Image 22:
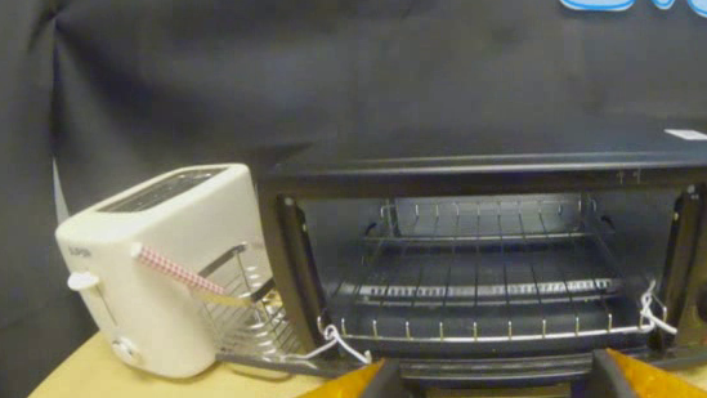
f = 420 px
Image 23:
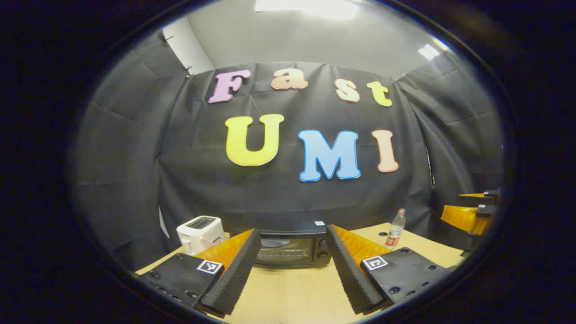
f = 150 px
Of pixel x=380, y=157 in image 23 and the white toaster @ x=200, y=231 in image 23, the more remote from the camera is pixel x=380, y=157 in image 23.
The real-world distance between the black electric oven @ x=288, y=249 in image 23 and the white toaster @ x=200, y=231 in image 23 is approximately 13.1 inches.
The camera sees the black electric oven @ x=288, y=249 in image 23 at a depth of 16.3 inches.
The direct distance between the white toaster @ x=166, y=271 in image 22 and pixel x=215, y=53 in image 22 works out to 17.3 inches.
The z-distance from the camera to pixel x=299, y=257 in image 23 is 16.1 inches.
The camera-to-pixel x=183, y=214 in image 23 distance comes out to 28.5 inches.
